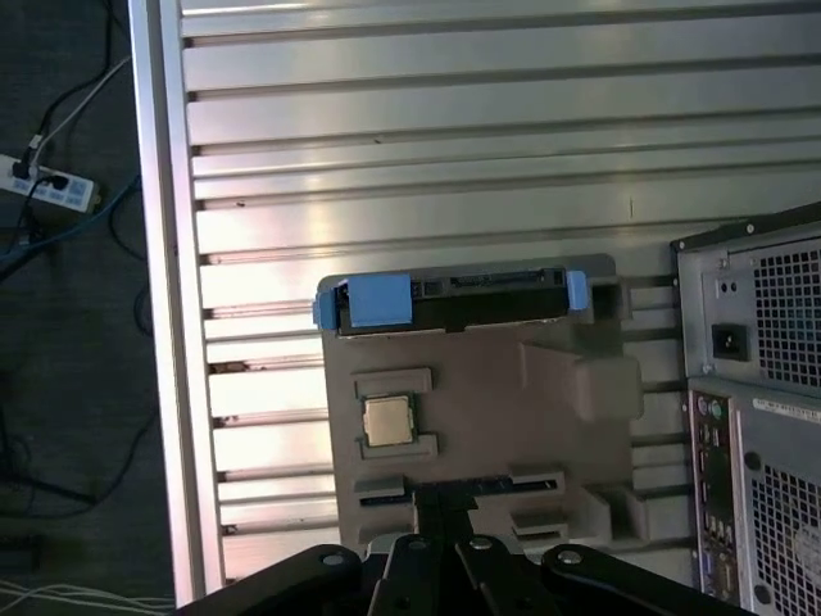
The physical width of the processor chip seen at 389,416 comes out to 3.3 cm.
